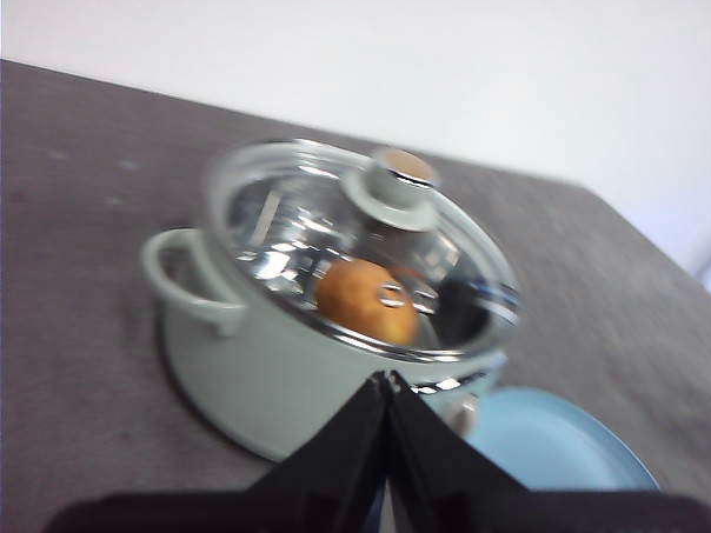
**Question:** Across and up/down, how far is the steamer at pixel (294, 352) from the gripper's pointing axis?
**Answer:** 5.0 centimetres to the left, 6.8 centimetres down.

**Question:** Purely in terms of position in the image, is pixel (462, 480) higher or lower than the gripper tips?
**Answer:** Lower.

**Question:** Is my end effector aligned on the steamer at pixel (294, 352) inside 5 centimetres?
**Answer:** No.

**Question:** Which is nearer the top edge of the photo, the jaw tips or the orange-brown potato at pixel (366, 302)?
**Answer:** The orange-brown potato at pixel (366, 302).

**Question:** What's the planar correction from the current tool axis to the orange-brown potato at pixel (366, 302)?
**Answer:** 1.3 centimetres to the left, 7.4 centimetres down.

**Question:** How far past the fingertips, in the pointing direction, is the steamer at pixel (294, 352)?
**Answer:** 14.6 centimetres.

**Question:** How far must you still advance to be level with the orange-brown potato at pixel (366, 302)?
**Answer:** 23.0 centimetres.

